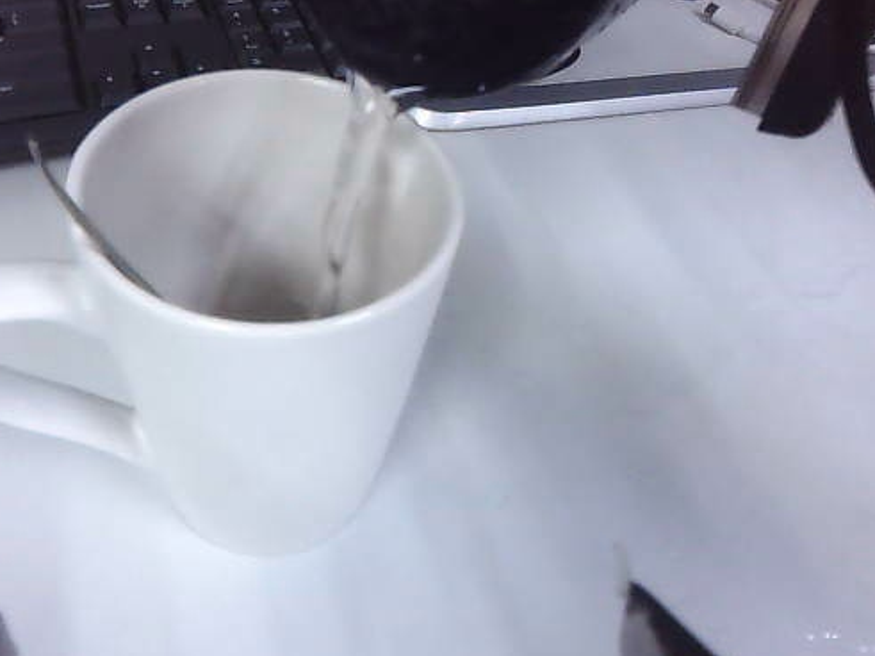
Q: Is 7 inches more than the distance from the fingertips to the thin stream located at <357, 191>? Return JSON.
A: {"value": true}
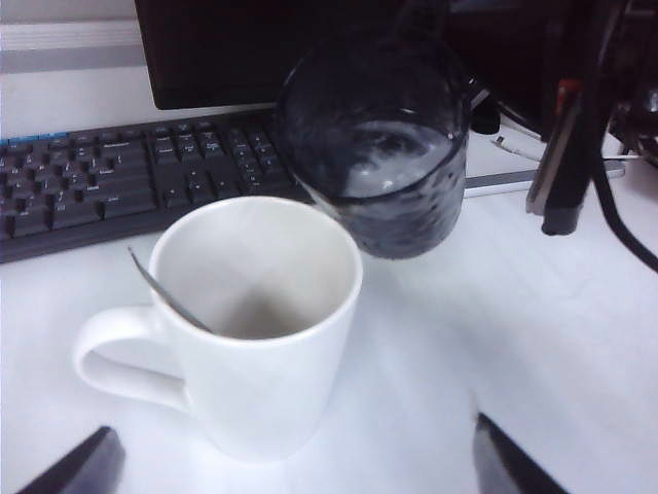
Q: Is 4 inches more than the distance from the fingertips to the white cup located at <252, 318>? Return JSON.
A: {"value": false}
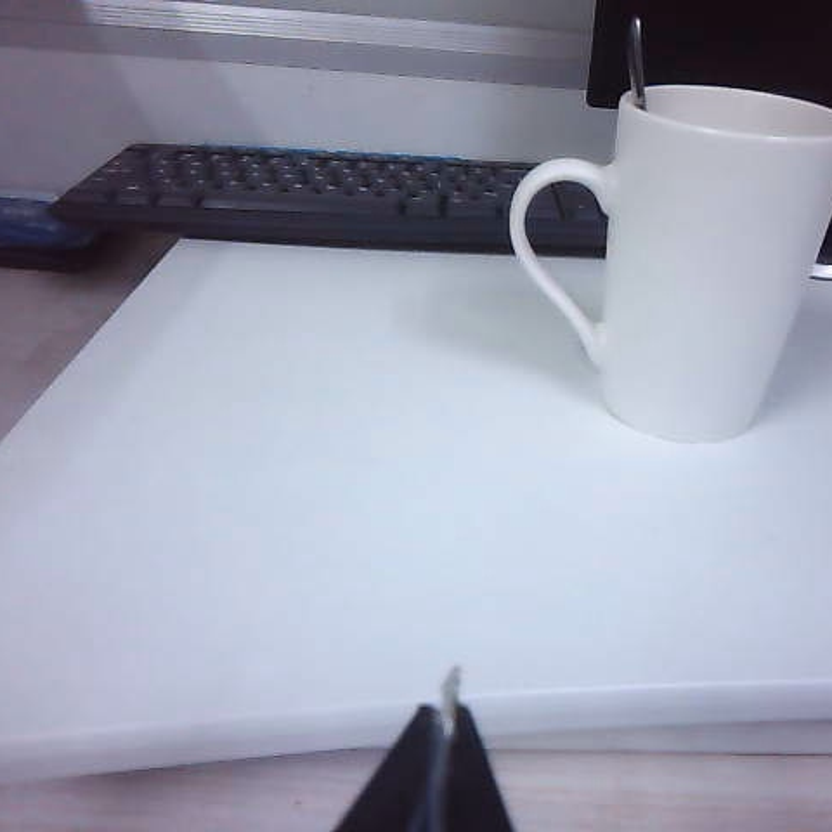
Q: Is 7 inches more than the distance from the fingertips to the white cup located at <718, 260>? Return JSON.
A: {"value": false}
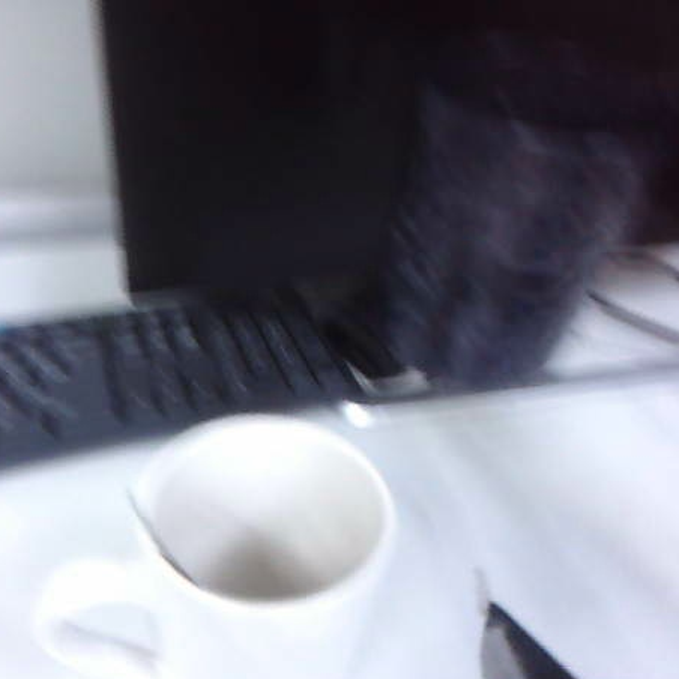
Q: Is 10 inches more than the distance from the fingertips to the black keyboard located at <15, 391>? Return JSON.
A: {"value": false}
